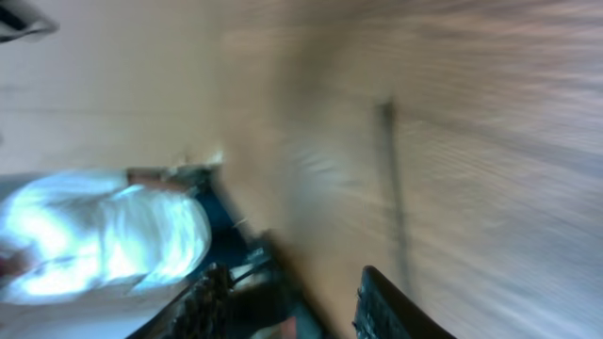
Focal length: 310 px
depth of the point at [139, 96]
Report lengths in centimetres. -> approximately 76.3 centimeters
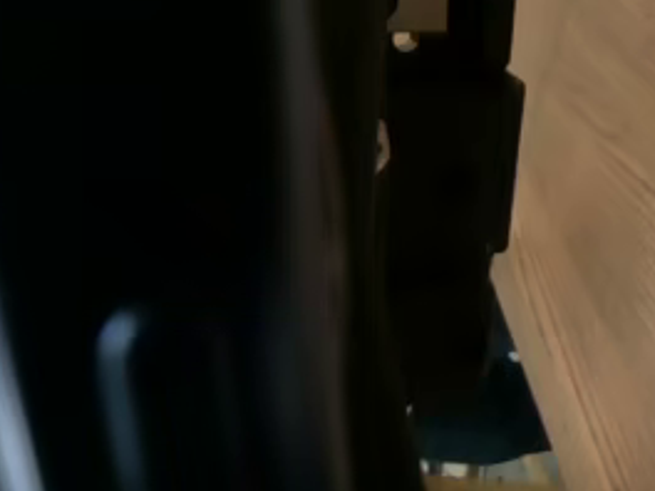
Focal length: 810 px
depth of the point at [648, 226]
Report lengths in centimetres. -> approximately 54.6 centimeters
